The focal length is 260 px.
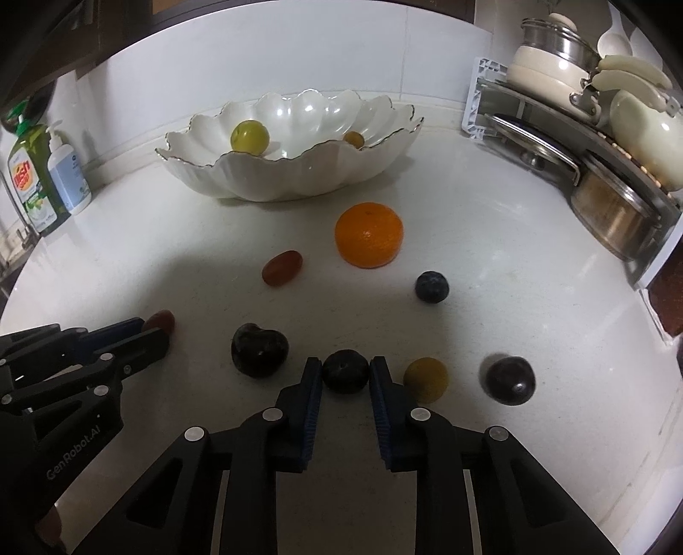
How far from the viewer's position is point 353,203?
0.23 m

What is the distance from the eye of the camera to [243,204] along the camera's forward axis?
0.750 feet

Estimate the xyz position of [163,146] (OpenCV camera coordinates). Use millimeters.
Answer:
(-315, -256, 322)

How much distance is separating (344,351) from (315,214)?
135 mm

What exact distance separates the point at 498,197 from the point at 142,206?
0.43 metres

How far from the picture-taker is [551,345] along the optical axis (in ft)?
0.46

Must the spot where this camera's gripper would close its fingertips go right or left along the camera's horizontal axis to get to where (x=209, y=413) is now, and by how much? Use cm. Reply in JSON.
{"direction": "left", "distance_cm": 7.2}

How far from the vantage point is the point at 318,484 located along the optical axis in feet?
0.32

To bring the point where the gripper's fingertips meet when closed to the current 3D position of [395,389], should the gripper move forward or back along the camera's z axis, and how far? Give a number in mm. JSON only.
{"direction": "back", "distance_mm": 36}

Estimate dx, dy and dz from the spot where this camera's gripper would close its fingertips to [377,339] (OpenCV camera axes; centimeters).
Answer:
(1.7, -1.1, 1.6)

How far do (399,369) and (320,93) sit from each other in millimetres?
394

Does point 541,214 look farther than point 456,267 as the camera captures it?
Yes

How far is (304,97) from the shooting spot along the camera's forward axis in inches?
12.44

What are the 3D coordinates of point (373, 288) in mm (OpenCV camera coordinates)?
(18, -3, 168)

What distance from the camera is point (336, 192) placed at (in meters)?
0.24

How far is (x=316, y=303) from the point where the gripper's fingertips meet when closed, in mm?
47

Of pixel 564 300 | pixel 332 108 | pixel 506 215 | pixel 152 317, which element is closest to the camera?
pixel 152 317

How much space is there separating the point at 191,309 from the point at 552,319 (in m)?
0.26

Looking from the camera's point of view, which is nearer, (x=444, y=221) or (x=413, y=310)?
(x=413, y=310)

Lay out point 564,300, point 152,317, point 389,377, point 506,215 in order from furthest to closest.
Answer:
point 506,215 → point 564,300 → point 152,317 → point 389,377

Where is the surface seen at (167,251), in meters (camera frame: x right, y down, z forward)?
(-0.155, -0.037, 0.190)

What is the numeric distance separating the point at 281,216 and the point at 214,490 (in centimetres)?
20.4

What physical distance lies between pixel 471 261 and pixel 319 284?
0.379 ft

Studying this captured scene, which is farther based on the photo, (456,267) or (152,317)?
(456,267)

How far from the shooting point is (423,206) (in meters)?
0.23

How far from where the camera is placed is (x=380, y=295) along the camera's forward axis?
164 mm

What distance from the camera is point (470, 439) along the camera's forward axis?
0.07 meters
